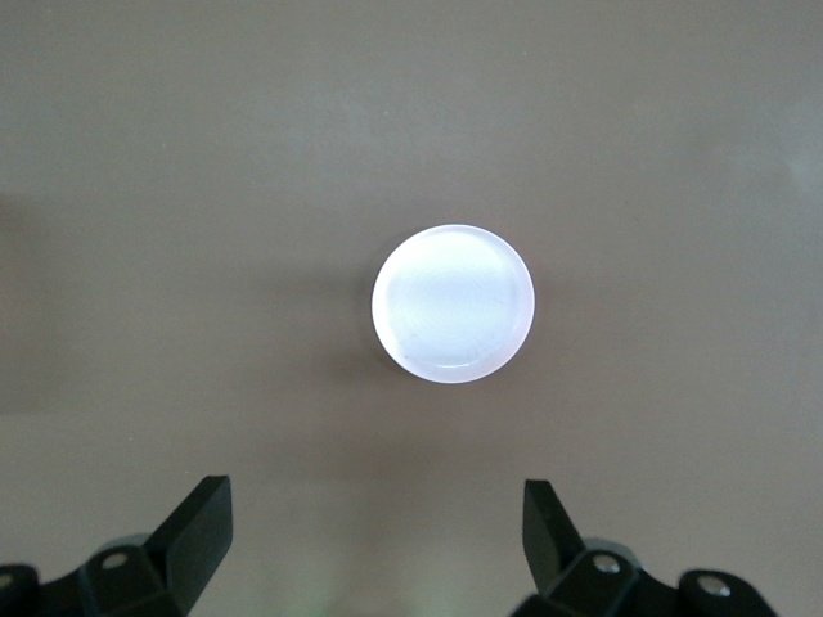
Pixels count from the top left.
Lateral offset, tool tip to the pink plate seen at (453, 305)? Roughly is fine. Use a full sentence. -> For the fingers to line up with the pink plate seen at (453, 305), the hand should shift 6 centimetres to the right.
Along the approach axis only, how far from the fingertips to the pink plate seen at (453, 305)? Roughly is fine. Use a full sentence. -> The forward offset of the pink plate seen at (453, 305) from the gripper's fingertips along the gripper's pointing direction is 42 centimetres.
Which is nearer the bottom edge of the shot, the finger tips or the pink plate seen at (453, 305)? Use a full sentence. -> The finger tips are closer to the bottom edge than the pink plate seen at (453, 305).
